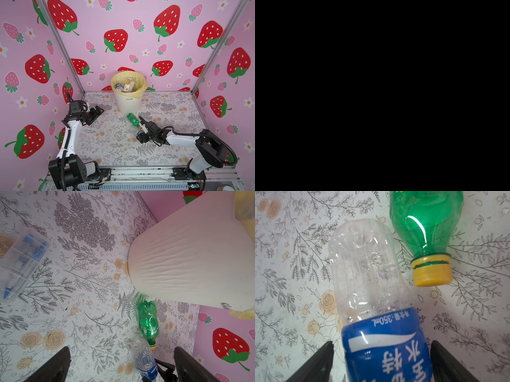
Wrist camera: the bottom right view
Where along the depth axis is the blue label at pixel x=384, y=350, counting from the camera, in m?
0.069
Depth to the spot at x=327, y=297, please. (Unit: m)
0.161
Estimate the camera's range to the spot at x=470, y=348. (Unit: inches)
4.3
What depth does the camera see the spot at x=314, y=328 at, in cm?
16.1
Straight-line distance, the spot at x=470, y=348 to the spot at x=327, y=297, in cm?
16.6
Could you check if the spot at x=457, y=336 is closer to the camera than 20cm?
yes
